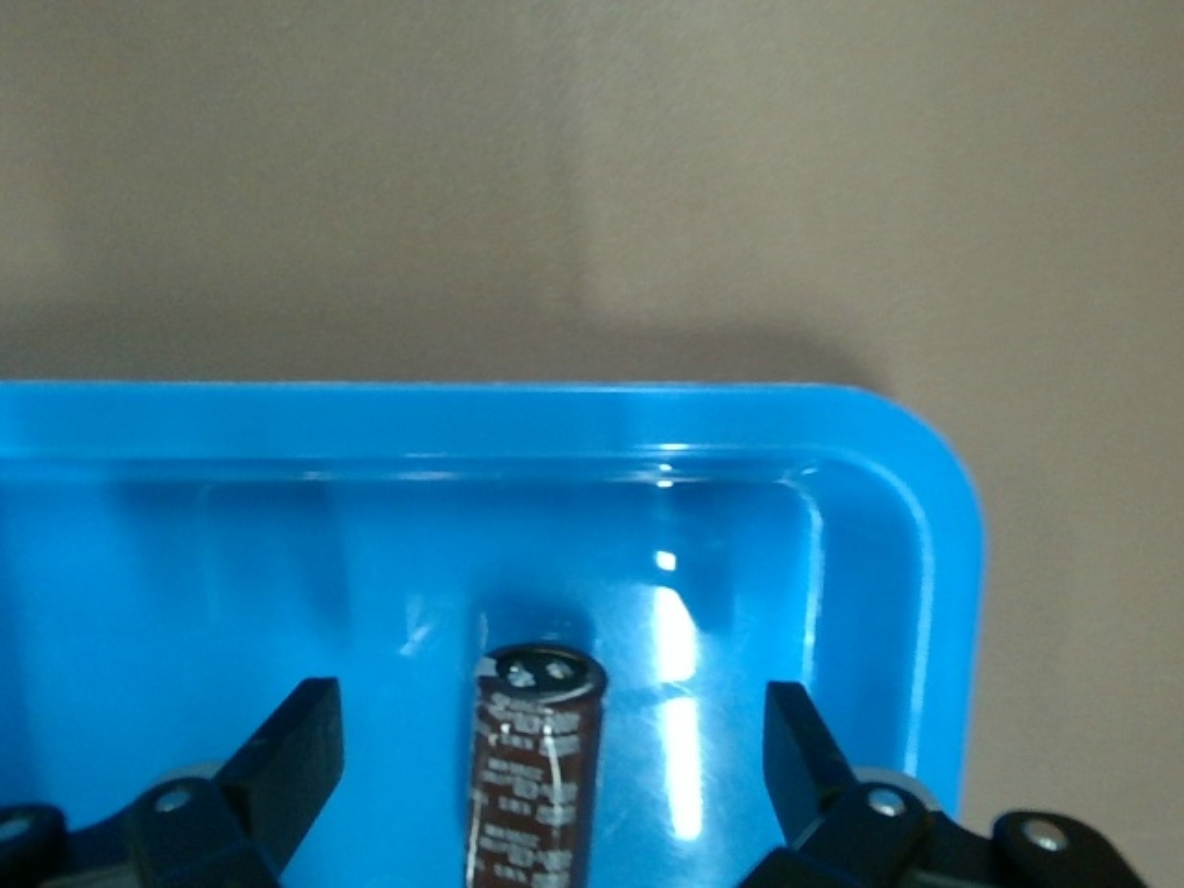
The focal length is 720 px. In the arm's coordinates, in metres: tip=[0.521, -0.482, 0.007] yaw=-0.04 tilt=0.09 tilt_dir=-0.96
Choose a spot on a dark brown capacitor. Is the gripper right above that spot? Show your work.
Dark brown capacitor: pixel (537, 761)
Going straight down, the gripper lands at: (552, 722)
Offset right in the image ≈ -0.003 m
Offset up in the image ≈ 0.000 m
Image right, in the arm's axes = (cos(yaw), sin(yaw)) = (cos(-0.04), sin(-0.04)) = (0.999, -0.040)
Image up, in the arm's axes = (-sin(yaw), cos(yaw)) = (0.040, 0.999)
Move = offset right · image right + offset up · image up = -0.003 · (0.999, -0.040) + 0.000 · (0.040, 0.999) = (-0.003, 0.000) m
Target = tip + move = (0.521, -0.482) + (-0.003, 0.000) = (0.518, -0.482) m
Length of the move = √((-0.003)² + 0.000²) = 0.003 m
Lined up (within 0.02 m)? 0.003 < 0.02, so yes
